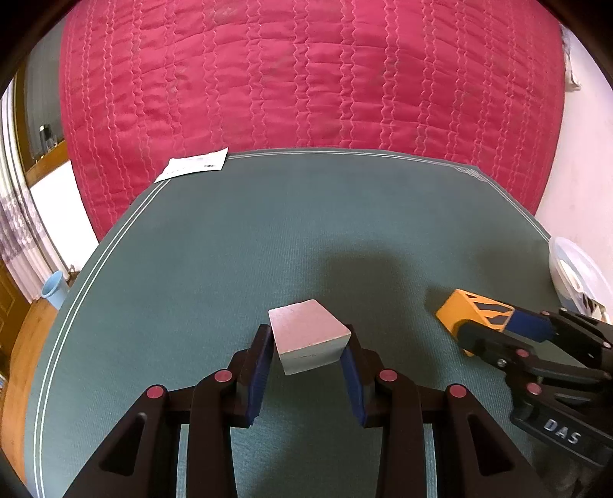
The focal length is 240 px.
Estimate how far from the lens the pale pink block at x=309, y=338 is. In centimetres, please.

9.7

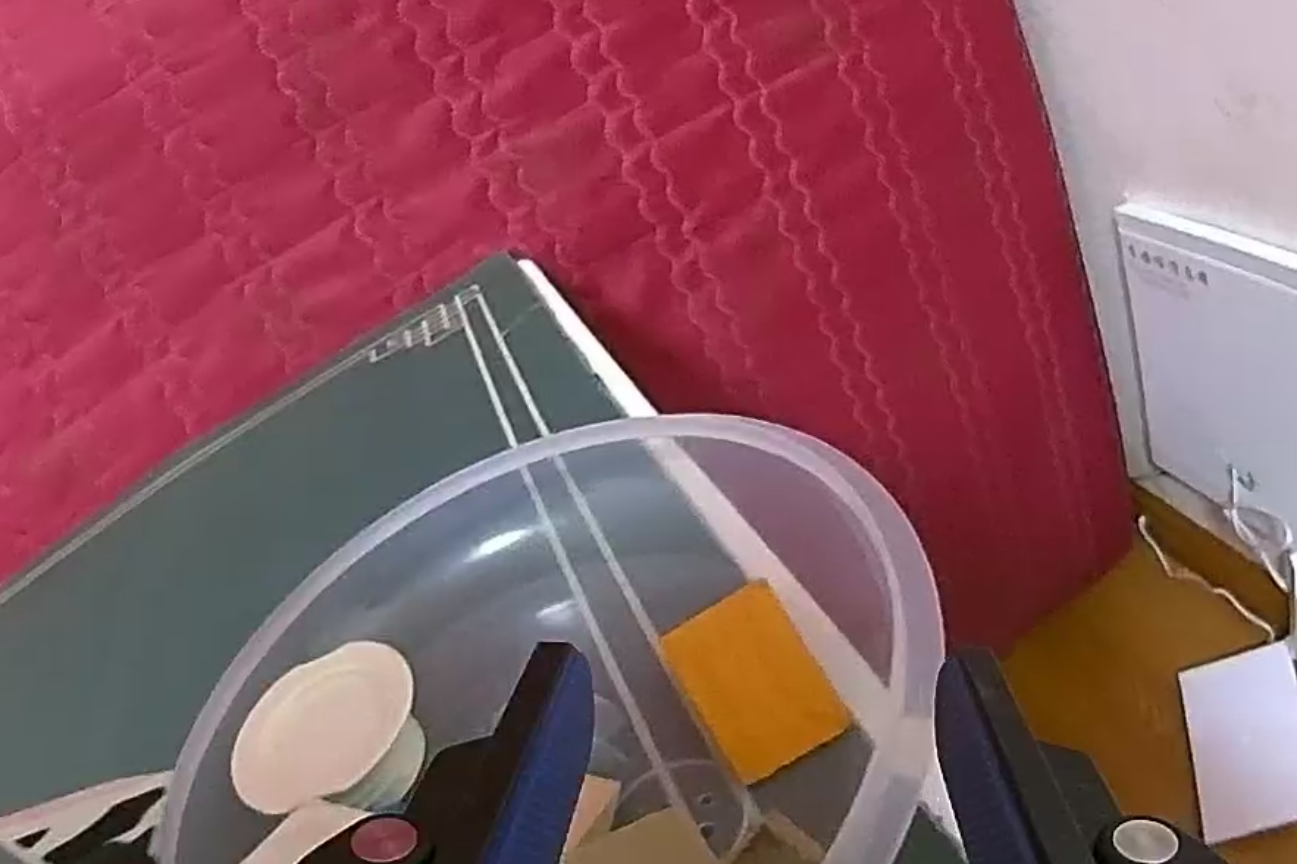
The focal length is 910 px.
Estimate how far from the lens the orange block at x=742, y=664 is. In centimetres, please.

20.5

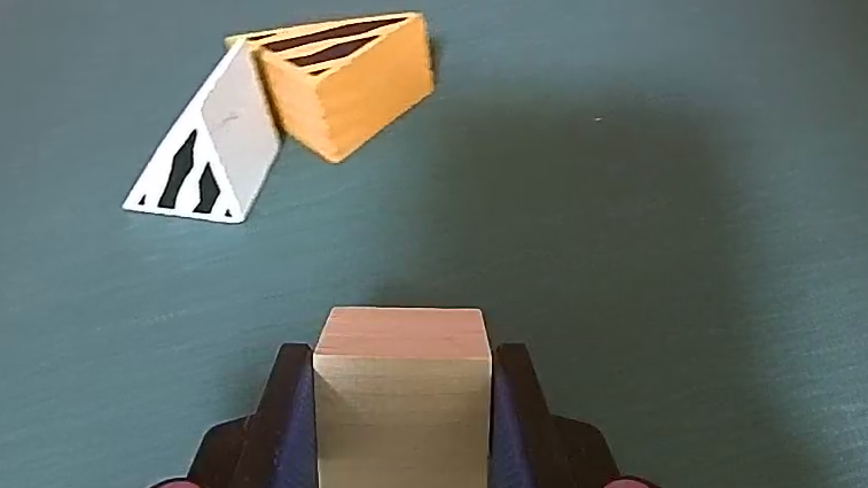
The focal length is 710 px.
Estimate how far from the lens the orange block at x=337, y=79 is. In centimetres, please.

18.5

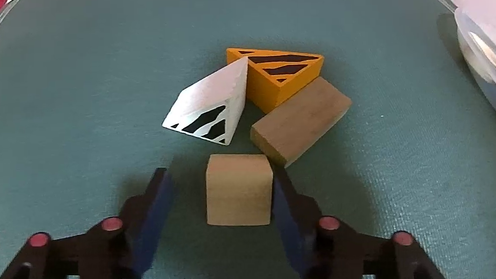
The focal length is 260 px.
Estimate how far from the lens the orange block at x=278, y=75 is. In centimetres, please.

13.4

